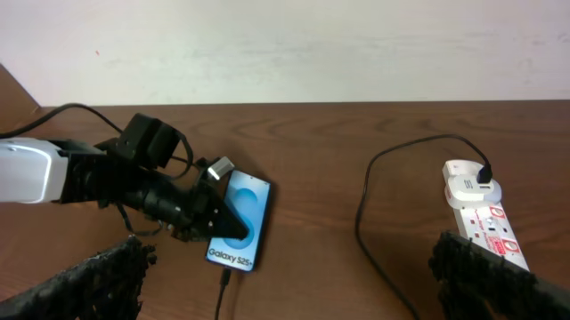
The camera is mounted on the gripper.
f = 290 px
1. What lateral offset separates the white adapter at (469, 194) from the gripper's fingertips? Don't use digits.
Right: twenty-eight centimetres.
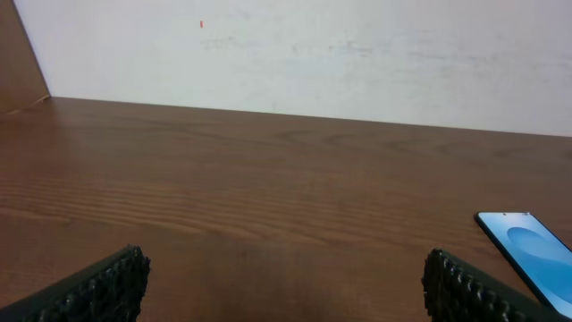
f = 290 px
2. What lateral offset separates the phone at (537, 254) from the gripper's fingertips? Don't use digits.
Right: twenty-seven centimetres.
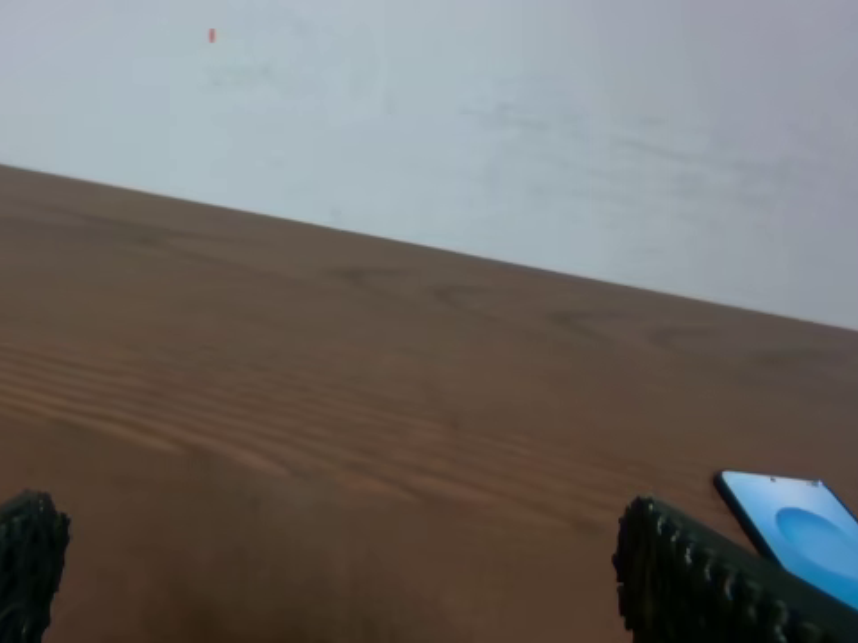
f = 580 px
3. What lateral offset separates the phone at (803, 529) from the gripper's fingertips? Don't use digits.
Right: twenty-seven centimetres.
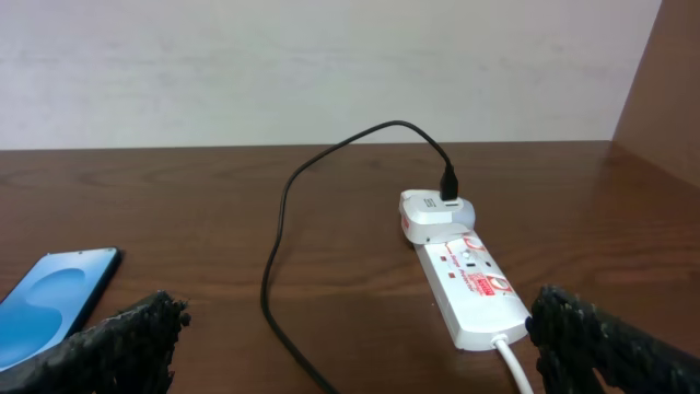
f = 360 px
4. What lateral offset separates the phone at (47, 305) from the gripper's fingertips? Don't use digits.
Left: twenty-five centimetres.
